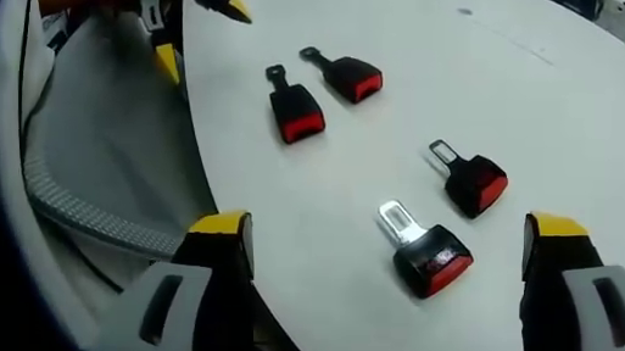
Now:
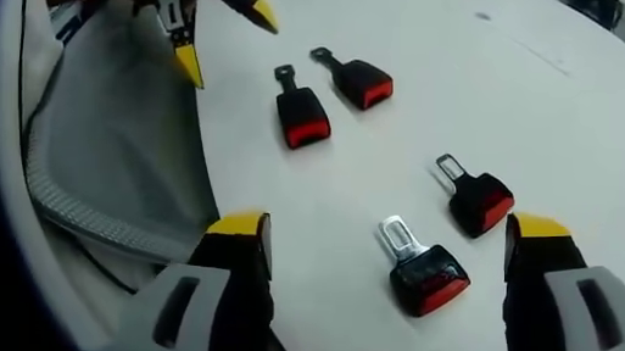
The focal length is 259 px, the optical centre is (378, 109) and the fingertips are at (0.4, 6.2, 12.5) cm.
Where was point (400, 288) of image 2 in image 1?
[404, 269]
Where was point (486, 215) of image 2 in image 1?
[482, 194]
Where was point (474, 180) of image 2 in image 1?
[467, 163]
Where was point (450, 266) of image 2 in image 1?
[452, 245]
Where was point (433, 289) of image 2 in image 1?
[438, 269]
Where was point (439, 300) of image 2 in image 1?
[444, 279]
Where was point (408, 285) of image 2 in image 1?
[413, 267]
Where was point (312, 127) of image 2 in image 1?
[307, 122]
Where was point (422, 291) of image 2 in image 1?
[427, 272]
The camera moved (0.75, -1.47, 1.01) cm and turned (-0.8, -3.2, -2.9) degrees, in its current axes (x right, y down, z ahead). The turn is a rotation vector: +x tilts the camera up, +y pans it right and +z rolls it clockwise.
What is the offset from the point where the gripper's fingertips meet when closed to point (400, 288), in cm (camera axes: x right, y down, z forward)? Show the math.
Match in image 1: (404, 269)
Lens distortion: too large to triangulate
Depth ≈ 16.9 cm
Right of the camera ≈ 1.8 cm
Down from the camera ≈ 14.2 cm
From the fingertips = (right, down, depth) − fingertips = (1.8, 14.2, 16.9) − (0.4, 6.2, 12.5) = (1.4, 8.0, 4.4) cm
Between the fingers? no
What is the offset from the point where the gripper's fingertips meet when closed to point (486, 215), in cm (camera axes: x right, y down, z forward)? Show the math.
Match in image 1: (482, 194)
Lens distortion: too large to triangulate
Depth ≈ 20.5 cm
Right of the camera ≈ 9.8 cm
Down from the camera ≈ 9.5 cm
From the fingertips = (right, down, depth) − fingertips = (9.8, 9.5, 20.5) − (0.4, 6.2, 12.5) = (9.4, 3.3, 8.0) cm
Between the fingers? no
